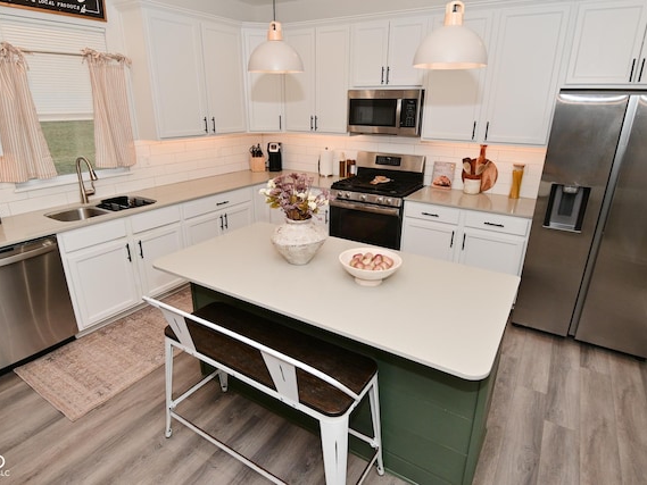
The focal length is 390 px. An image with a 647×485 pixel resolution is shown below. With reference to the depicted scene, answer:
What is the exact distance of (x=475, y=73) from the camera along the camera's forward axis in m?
3.19

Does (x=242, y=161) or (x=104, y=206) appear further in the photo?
(x=242, y=161)

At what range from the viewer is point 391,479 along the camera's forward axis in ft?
6.23

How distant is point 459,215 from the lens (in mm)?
3278

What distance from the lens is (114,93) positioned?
3.30m

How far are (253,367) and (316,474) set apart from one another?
696 millimetres

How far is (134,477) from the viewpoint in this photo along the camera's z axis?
75.2 inches

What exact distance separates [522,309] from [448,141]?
5.16 ft

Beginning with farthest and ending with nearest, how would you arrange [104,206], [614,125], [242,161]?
[242,161], [104,206], [614,125]

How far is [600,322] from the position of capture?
9.40 ft

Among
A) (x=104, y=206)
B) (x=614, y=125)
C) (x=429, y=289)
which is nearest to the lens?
(x=429, y=289)

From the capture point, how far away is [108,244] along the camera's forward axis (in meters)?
2.95

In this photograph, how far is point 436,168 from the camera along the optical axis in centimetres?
387

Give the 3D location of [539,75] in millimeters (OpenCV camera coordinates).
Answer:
(1645, -1273, 2955)

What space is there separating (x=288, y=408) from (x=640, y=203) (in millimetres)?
2594

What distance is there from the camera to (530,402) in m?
2.42

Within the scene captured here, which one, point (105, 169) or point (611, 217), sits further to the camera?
point (105, 169)

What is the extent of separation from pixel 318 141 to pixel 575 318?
121 inches

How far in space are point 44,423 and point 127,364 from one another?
57 cm

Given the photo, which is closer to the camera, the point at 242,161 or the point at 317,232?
the point at 317,232

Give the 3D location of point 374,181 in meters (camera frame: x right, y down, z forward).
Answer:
(0.52, -0.62, 3.93)

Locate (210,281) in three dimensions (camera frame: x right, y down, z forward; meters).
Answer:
(-0.57, 0.19, 1.95)

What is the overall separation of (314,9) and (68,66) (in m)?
2.40
